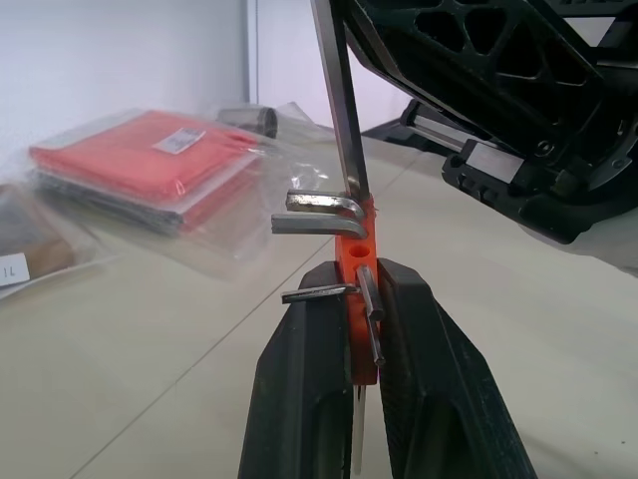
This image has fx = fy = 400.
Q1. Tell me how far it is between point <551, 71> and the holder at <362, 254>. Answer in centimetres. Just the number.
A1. 5.7

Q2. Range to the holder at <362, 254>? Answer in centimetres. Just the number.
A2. 9.0

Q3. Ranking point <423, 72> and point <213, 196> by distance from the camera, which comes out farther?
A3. point <213, 196>

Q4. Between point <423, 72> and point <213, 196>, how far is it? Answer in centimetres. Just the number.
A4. 38.6

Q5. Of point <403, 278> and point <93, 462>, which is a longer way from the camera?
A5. point <93, 462>

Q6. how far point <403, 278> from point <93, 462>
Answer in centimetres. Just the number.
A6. 23.6

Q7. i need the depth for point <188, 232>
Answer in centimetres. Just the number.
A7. 41.5

